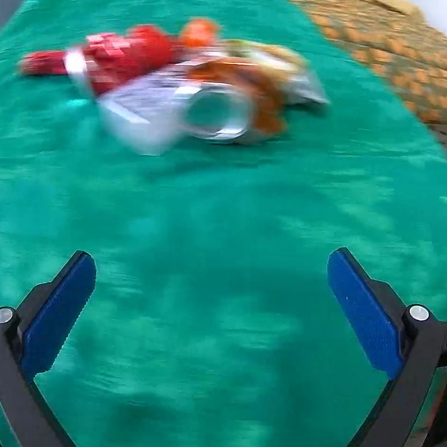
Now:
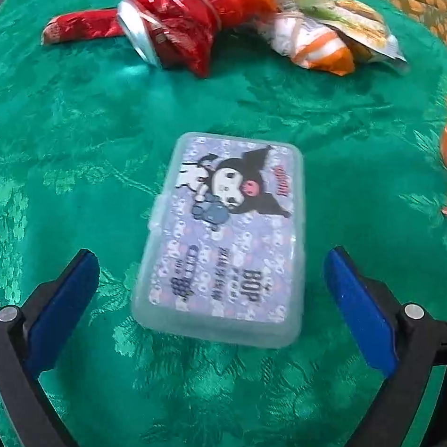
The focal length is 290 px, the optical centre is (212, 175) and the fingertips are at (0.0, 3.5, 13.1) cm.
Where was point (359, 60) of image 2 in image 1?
[282, 102]
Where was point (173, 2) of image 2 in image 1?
[115, 49]
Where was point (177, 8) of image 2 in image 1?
[117, 54]
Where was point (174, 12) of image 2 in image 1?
[114, 57]
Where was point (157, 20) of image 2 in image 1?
[98, 64]
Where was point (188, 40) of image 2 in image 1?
[121, 80]
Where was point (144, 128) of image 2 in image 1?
[73, 145]
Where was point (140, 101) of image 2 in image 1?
[76, 125]
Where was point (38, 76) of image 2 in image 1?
[10, 99]
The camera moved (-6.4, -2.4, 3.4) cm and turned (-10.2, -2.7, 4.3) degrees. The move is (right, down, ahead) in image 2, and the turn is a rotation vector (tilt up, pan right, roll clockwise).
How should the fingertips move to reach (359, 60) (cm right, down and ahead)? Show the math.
Same point in image 1: (282, 102)
Lens distortion: too large to triangulate
Depth by eye ≈ 22.4 cm
Right of the camera ≈ 13.3 cm
Down from the camera ≈ -10.4 cm
Offset = (right, down, depth) − fingertips = (13.3, -10.4, 22.4) − (0.0, 3.5, 13.1) = (13.3, -13.9, 9.3) cm
Between the fingers? no
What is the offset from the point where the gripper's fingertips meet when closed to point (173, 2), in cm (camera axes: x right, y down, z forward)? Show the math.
Same point in image 1: (115, 49)
Lens distortion: too large to triangulate
Depth by eye ≈ 18.6 cm
Right of the camera ≈ -2.9 cm
Down from the camera ≈ -12.9 cm
Offset = (right, down, depth) − fingertips = (-2.9, -12.9, 18.6) − (0.0, 3.5, 13.1) = (-2.9, -16.4, 5.5) cm
Between the fingers? no
